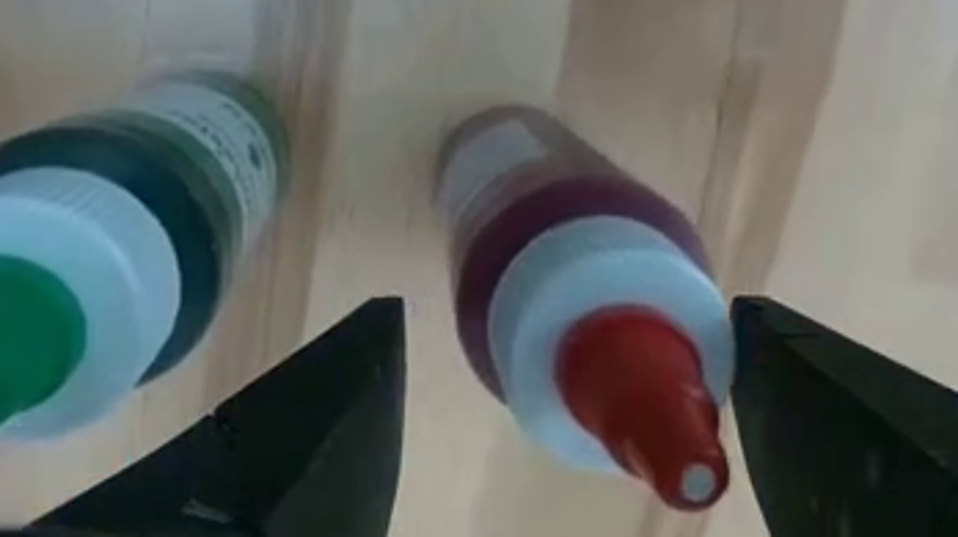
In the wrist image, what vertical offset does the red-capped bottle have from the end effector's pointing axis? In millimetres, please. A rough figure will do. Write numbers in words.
ten millimetres up

